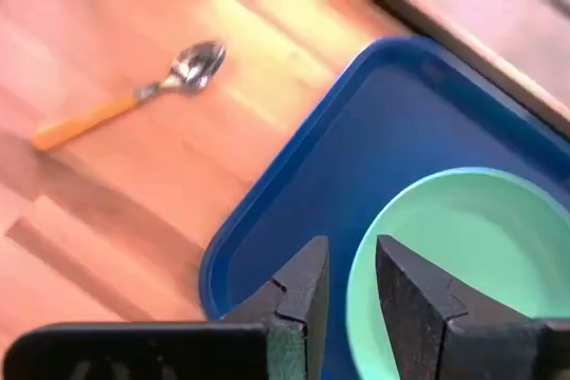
Input: which way in the cam pic up or down so the jaws face the spoon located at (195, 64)
Output: up
Input: How far must you still advance to be level with the spoon, in cm?
Output: 25.9
Input: Robot, how far forward along the gripper's pointing direction is the tray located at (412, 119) from your fingertips, in cm?
Output: 27.6
